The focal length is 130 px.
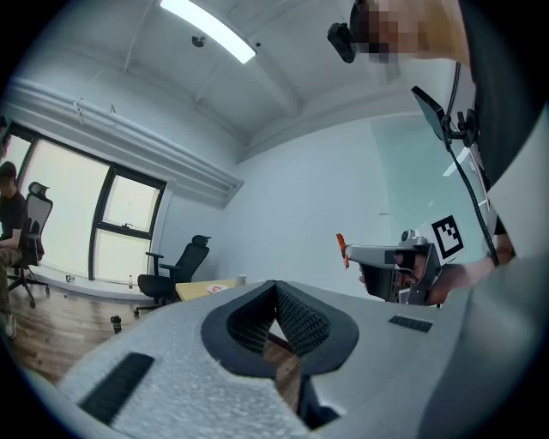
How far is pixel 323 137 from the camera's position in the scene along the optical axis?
1.364 m

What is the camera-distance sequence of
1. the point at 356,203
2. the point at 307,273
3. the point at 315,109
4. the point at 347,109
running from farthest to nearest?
1. the point at 315,109
2. the point at 347,109
3. the point at 307,273
4. the point at 356,203

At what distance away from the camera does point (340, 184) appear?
3.764 feet

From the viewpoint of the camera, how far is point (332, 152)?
4.133 ft

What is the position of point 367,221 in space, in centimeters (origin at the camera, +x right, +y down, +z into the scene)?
(76.9, 2.7, 93.7)

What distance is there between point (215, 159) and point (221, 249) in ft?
5.181

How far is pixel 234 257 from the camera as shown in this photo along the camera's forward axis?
1813 mm

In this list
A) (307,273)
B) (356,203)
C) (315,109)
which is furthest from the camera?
(315,109)

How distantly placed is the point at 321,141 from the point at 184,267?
2.327m

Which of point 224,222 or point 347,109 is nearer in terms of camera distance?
point 347,109

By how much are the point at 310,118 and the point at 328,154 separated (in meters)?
0.962

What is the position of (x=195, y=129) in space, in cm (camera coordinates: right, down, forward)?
(-132.2, -148.0, 170.8)

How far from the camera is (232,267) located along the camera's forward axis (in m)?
1.811

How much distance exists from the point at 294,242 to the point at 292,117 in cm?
209.9

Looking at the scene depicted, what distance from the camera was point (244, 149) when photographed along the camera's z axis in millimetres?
2564

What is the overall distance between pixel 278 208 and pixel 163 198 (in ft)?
5.452

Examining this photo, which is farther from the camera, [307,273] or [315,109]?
[315,109]

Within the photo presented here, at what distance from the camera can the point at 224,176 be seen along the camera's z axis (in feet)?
6.134

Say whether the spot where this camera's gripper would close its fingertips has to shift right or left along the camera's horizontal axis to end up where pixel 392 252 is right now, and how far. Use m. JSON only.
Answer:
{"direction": "right", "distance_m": 0.152}

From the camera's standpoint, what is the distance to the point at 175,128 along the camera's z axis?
4.753ft

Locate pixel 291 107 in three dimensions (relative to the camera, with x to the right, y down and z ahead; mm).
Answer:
(268, -1787, 1697)

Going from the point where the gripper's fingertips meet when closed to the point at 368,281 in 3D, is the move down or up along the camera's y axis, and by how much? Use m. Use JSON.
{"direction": "down", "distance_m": 0.053}

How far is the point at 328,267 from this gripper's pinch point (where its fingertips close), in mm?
1118

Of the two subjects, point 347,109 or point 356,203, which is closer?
point 356,203

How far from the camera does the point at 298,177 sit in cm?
146.4

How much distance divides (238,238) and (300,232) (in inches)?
39.20

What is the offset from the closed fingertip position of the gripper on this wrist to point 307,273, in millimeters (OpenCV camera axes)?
(304, 474, 1040)
